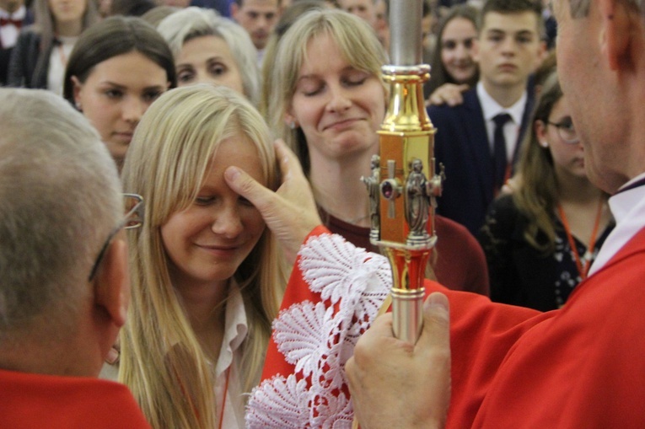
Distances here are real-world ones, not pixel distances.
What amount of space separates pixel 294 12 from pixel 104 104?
1.16m

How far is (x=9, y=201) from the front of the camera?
1.28 meters

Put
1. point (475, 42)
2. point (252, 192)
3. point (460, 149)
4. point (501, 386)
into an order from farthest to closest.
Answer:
1. point (475, 42)
2. point (460, 149)
3. point (252, 192)
4. point (501, 386)

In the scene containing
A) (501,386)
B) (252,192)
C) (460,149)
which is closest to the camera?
(501,386)

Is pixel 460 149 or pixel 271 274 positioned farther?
pixel 460 149

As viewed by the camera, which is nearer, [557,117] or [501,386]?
[501,386]

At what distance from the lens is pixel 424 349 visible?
1.65 m

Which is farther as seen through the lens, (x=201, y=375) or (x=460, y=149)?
(x=460, y=149)

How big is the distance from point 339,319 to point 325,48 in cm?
144

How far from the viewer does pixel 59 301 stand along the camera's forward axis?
52.6 inches

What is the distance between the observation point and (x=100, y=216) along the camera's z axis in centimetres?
138

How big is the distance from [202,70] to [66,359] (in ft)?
10.7

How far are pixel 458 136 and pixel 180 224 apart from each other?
99.6 inches

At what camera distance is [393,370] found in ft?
5.44

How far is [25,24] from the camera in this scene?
22.9 ft

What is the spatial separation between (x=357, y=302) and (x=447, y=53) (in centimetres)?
408

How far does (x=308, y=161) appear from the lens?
11.5 ft

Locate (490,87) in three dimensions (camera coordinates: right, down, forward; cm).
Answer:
(89, -68, 492)

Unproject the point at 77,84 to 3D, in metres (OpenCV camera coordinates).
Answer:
(-1.00, -0.53, 3.79)

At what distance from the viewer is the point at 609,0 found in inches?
57.7

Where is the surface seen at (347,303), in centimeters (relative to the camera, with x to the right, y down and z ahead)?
(6, 20, 210)

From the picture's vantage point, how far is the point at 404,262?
5.18ft

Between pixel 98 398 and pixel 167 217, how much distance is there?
1047mm
